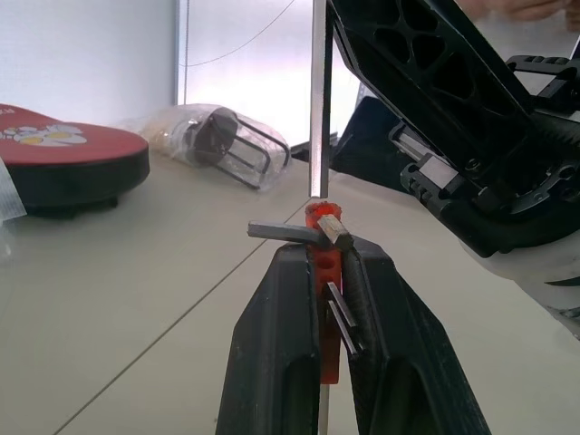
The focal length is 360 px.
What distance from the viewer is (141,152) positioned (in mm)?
489

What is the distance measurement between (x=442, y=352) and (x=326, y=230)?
0.040m

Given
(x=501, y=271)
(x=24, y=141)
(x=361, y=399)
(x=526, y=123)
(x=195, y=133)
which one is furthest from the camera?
(x=195, y=133)

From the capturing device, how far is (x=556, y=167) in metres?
0.097

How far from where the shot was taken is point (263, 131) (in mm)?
647

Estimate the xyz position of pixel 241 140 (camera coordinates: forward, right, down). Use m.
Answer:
(0.603, -0.084, -0.135)

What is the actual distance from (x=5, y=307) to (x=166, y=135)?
0.408 m

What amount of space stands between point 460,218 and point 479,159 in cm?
2.2

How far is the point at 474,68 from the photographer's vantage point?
84 millimetres

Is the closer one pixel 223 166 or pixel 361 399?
pixel 361 399

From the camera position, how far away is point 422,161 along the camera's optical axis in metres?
0.131

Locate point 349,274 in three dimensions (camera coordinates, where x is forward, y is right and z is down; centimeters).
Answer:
(7.9, 1.3, 1.2)

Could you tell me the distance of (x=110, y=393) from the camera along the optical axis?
0.232 metres

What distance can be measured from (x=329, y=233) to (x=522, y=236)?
0.067m

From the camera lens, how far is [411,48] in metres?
0.082

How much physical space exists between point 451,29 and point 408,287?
59 mm

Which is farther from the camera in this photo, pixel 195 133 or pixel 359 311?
pixel 195 133

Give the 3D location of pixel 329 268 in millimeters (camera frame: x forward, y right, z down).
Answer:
(88, 9, 12)

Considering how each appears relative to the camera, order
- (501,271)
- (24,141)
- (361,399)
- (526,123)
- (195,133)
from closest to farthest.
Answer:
(361,399), (526,123), (501,271), (24,141), (195,133)

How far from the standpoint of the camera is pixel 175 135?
61.4 cm

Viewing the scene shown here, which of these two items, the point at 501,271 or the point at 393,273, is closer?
the point at 393,273

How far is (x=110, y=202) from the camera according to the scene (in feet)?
1.544
